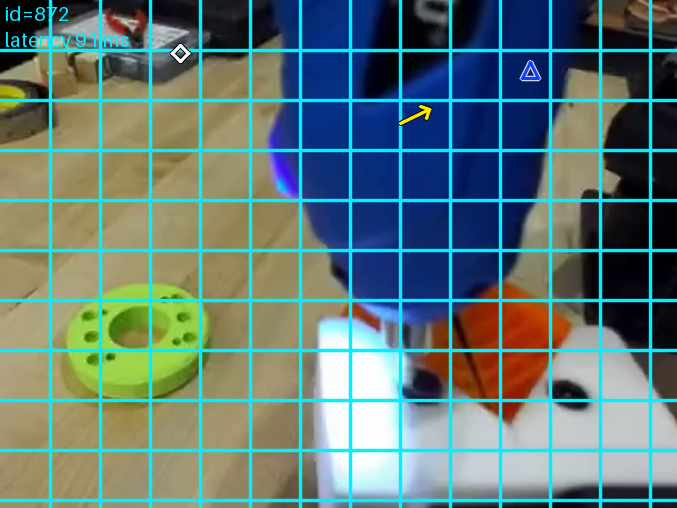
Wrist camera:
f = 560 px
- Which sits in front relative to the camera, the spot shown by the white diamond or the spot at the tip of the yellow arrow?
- the spot at the tip of the yellow arrow
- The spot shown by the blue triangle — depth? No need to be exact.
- 8 cm
